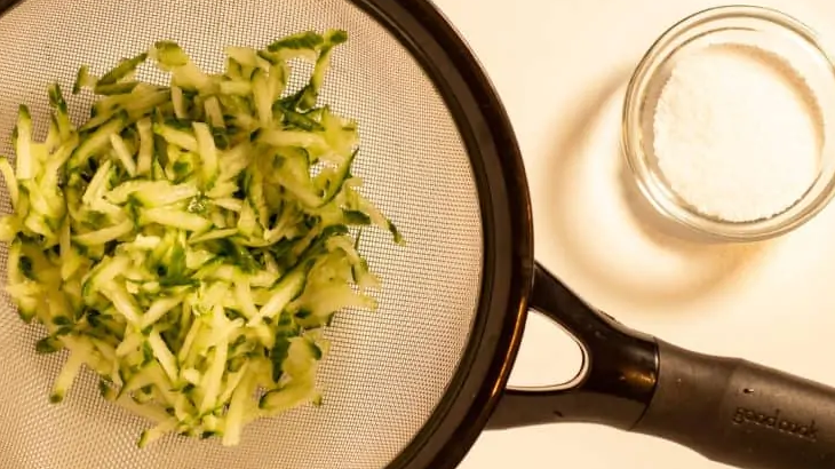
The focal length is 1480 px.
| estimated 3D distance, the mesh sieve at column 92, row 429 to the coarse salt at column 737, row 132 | 20 centimeters |
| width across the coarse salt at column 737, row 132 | 5 centimeters |
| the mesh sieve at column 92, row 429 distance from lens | 39 centimeters |
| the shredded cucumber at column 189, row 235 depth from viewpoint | 37 centimeters |
